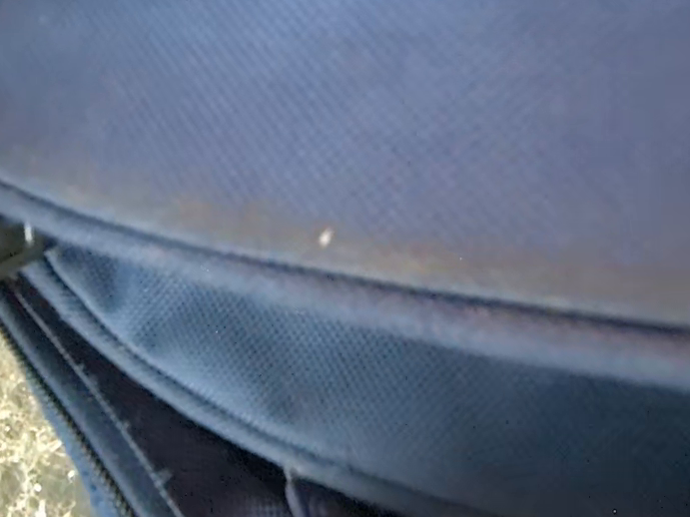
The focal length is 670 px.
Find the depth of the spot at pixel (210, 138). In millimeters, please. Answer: 78 mm
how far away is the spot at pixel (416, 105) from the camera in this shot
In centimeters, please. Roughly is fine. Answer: 7 cm
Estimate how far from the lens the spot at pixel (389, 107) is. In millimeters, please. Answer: 70 mm
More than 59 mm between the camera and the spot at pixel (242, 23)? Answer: Yes
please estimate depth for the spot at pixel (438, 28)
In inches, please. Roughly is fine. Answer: 3 in
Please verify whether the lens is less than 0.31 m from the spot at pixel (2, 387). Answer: Yes
